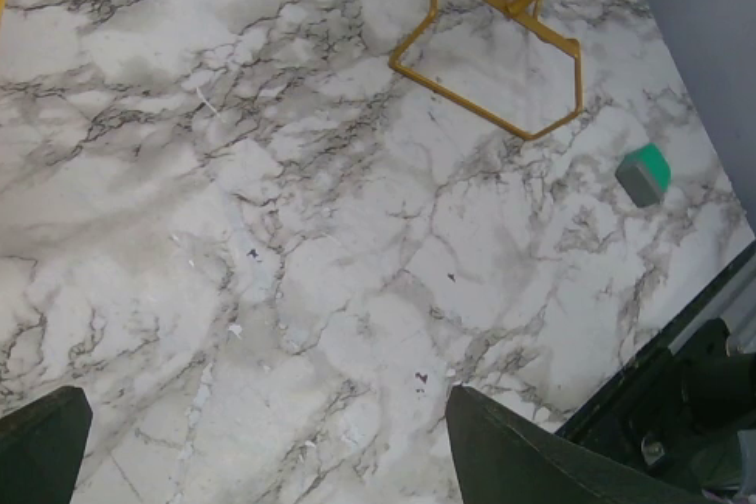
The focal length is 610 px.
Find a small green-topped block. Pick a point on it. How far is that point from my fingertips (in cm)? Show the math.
Where the fingertips would meet: pixel (267, 401), depth ≈ 14.9 cm
Small green-topped block: pixel (642, 172), depth ≈ 54.2 cm
Ahead = object depth - fingertip depth = 54.2 - 14.9 = 39.3 cm
Right of the fingertips ≈ 31.9 cm
Down from the fingertips ≈ -15.5 cm
Distance = √(ahead² + right² + down²) = √(39.3² + 31.9² + (-15.5)²) = 52.9 cm
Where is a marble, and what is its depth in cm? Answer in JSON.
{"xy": [239, 231], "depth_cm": 35.1}
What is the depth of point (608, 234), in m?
0.531
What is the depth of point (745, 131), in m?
0.666
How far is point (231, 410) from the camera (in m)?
0.327
